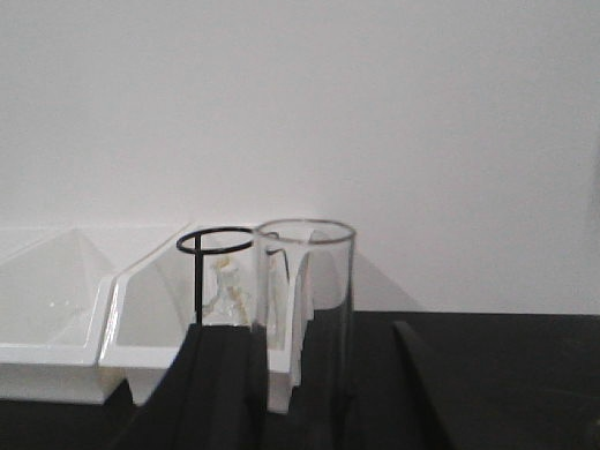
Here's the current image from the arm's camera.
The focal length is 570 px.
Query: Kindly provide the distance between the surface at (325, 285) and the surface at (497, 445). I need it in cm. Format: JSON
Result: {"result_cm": 5.0}
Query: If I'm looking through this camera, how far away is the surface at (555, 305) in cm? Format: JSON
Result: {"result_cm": 62.9}
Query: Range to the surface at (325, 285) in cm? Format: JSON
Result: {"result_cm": 11.7}
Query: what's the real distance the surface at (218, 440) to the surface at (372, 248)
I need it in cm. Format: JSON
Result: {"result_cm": 58.1}
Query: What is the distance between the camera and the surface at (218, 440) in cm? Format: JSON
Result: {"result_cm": 7.8}
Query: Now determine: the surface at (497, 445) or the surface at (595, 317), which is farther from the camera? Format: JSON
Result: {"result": "surface at (595, 317)"}
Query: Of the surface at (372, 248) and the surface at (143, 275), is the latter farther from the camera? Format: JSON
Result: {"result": false}
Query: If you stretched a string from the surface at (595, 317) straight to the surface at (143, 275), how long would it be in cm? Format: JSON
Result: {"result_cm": 46.8}
